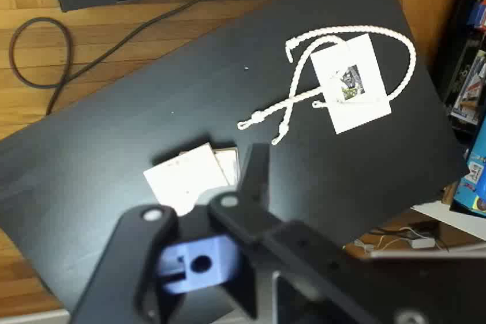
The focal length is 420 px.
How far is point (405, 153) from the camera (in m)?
0.94
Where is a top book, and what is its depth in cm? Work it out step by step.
Location: (187, 176)
Opposite edges: (156, 197), (219, 165)
Apparent size = sqrt((219 - 156)^2 + (197 - 165)^2) = 71 px
Actual size ≈ 13.8 cm
Depth = focal length * actual size / apparent size = 420 * 13.8 / 71 = 81.6 cm
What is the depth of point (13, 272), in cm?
130.0
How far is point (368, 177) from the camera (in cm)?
93.8
